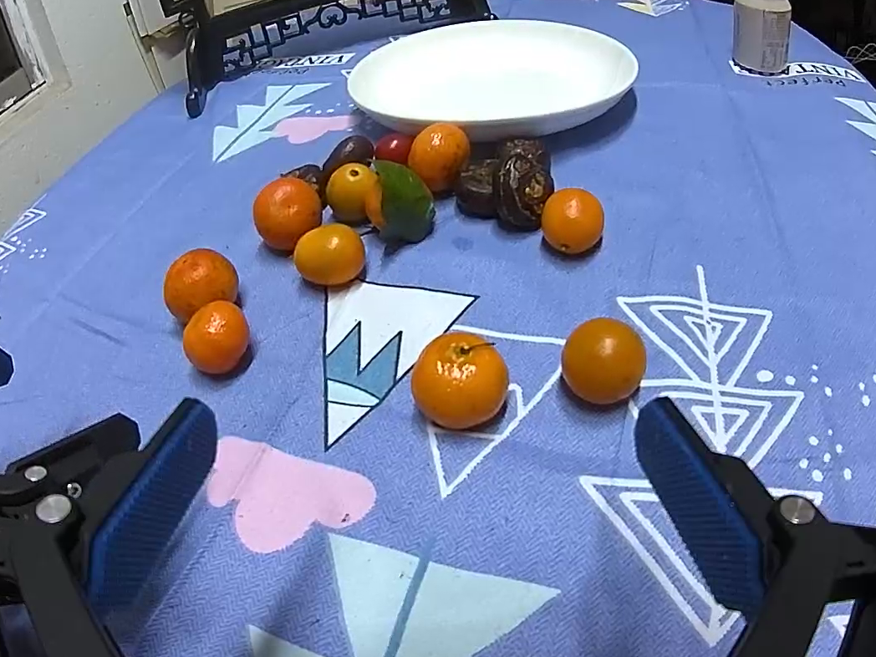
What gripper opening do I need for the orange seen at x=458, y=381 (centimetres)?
3.9 centimetres
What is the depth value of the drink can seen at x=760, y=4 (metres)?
0.385 metres
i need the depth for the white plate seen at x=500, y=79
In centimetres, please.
46.5 centimetres
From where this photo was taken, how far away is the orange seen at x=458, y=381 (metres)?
0.197 metres
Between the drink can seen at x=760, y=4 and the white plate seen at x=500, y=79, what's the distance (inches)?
11.2 inches
